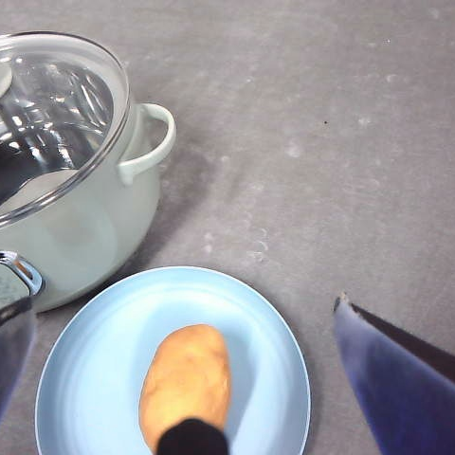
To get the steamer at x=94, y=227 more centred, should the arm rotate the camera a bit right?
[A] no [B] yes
A

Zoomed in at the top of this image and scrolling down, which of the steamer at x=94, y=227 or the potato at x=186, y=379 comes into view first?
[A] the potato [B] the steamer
B

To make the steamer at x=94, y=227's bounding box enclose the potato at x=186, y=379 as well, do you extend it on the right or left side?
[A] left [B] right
B

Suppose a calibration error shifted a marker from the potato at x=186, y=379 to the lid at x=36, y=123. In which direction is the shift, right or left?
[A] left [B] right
A

